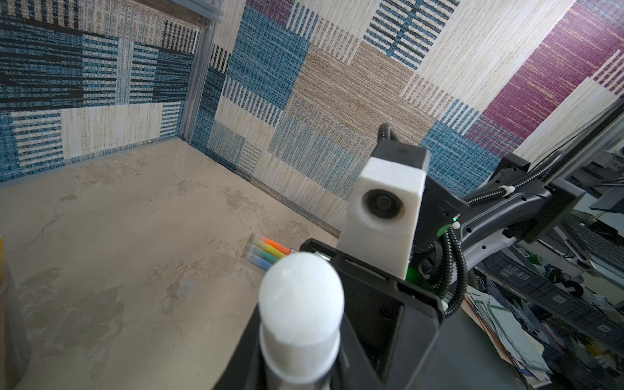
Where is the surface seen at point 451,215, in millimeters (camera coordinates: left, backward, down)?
(-131, -187, 22)

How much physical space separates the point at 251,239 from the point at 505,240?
1.648 feet

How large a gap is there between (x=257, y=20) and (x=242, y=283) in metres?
0.650

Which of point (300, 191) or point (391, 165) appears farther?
point (300, 191)

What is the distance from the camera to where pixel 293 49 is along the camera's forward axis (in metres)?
0.623

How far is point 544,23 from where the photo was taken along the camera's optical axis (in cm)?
48.1

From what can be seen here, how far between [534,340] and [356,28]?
1.069 metres

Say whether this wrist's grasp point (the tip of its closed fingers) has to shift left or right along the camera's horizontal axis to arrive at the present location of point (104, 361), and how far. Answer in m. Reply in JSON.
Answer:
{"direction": "left", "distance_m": 0.248}

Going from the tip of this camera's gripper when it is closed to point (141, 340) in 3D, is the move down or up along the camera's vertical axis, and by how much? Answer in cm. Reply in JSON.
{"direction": "down", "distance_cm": 15.2}

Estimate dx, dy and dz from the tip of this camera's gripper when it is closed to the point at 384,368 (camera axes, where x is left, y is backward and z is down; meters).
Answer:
(-0.041, -0.009, 0.029)

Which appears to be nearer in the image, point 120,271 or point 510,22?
point 120,271

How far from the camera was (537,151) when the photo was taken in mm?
573

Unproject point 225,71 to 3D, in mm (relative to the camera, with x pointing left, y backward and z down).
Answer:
(235, -696, -348)

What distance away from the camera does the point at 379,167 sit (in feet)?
0.400

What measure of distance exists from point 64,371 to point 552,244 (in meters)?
1.040

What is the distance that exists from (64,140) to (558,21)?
1.093 metres

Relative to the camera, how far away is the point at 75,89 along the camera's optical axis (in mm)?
443

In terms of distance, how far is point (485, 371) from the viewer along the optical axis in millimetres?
582

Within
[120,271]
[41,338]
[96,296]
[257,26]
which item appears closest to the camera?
[41,338]

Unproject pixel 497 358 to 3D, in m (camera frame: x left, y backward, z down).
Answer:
(-0.582, -0.641, 0.467)

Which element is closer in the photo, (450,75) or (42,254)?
(42,254)

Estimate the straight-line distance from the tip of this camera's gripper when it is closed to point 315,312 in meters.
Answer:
0.045

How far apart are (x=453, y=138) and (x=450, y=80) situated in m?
0.142

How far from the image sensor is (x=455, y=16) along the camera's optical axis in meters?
0.510

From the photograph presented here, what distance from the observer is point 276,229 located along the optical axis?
629 millimetres

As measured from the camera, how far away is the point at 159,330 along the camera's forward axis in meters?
0.329

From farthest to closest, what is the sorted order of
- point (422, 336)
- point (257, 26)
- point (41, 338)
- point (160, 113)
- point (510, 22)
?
point (160, 113) → point (257, 26) → point (510, 22) → point (41, 338) → point (422, 336)
